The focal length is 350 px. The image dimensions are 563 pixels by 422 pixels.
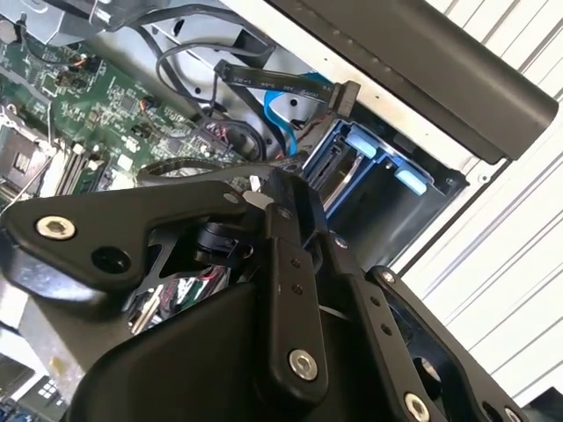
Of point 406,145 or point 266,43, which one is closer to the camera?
point 406,145

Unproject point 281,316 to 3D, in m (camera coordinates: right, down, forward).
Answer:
(0.000, 0.022, 0.073)

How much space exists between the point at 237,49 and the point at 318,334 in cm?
19.6

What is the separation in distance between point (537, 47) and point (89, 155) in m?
0.398

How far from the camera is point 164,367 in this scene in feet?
0.198

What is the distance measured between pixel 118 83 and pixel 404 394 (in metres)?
0.350

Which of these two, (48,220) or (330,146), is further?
(330,146)

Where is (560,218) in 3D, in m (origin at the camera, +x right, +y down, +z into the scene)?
(0.251, 0.008, 0.309)

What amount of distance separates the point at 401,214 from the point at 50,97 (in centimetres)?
34.7

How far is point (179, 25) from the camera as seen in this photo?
225mm

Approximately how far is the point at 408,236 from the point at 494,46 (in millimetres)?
197

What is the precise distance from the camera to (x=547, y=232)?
31.5 cm

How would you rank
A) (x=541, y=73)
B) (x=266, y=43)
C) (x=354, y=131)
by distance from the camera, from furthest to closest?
(x=541, y=73) > (x=266, y=43) > (x=354, y=131)

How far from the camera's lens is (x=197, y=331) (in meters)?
0.070

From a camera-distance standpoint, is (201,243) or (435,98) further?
(435,98)

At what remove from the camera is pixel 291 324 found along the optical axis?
0.239ft

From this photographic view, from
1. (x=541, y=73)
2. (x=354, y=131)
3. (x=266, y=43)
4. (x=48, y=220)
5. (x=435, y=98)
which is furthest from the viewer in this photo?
(x=541, y=73)

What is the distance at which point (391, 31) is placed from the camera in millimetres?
145

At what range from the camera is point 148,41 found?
307mm

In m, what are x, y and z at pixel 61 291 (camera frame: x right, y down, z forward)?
(-0.041, 0.015, 0.065)

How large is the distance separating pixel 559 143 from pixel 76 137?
443 mm

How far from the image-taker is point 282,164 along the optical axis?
0.202 meters

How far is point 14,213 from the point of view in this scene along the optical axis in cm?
6.8
